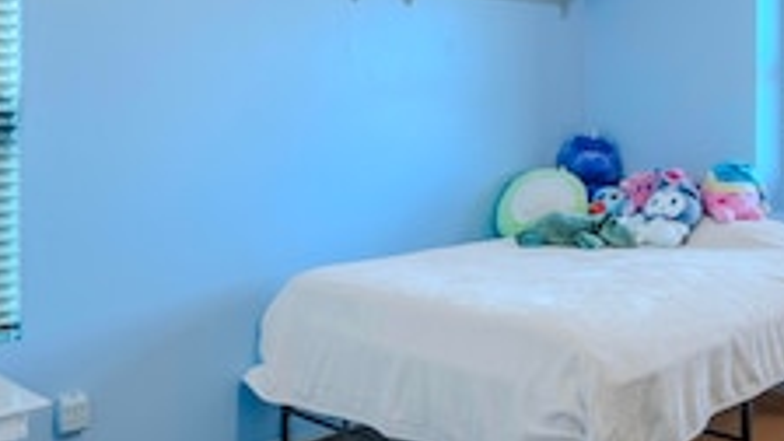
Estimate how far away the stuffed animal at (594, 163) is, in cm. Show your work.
Endpoints: (556, 163), (623, 163)
Actual size ≈ 32.0 cm
Size in the image = 623 - 556 = 67 px
Focal length ≈ 1010 px
Distance from the camera = focal length · actual size / size in the image = 1010 · 32.0 / 67 = 482.4 cm
